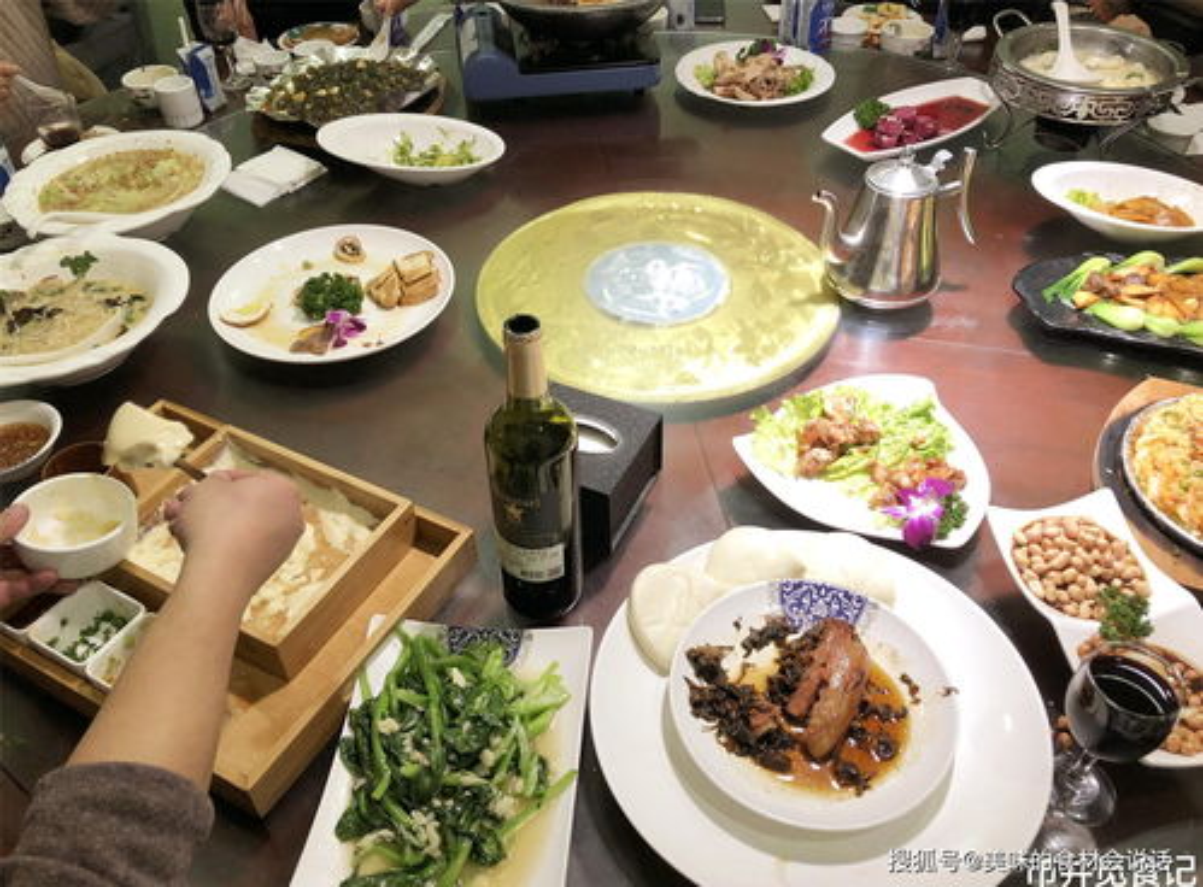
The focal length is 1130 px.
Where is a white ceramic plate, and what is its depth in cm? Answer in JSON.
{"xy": [804, 803], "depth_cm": 89.4}
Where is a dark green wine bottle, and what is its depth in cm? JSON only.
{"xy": [533, 483], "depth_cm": 96.7}
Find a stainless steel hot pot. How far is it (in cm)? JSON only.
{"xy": [1083, 95], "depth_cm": 156.3}
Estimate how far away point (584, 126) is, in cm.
189.3
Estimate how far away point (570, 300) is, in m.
1.444
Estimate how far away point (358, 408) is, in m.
1.338
